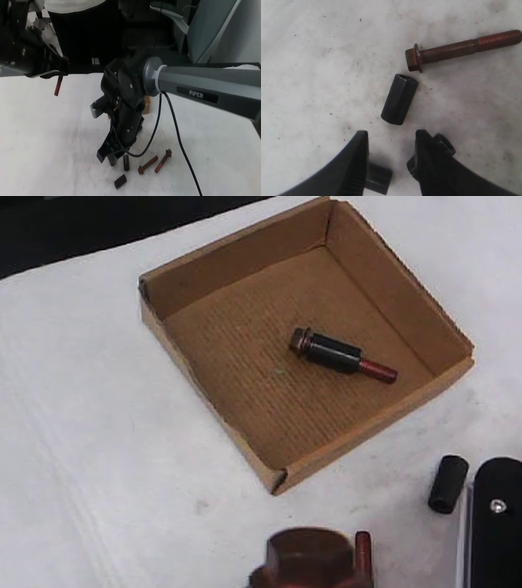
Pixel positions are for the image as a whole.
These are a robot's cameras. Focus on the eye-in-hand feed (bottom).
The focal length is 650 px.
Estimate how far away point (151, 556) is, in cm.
36.4
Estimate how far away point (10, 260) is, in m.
0.430
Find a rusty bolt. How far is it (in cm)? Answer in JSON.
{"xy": [311, 567], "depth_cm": 10.0}
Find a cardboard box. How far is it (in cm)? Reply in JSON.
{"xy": [230, 357], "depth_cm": 42.7}
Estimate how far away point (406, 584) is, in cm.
38.5
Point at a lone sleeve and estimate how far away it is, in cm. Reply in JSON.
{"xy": [449, 484], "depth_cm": 40.2}
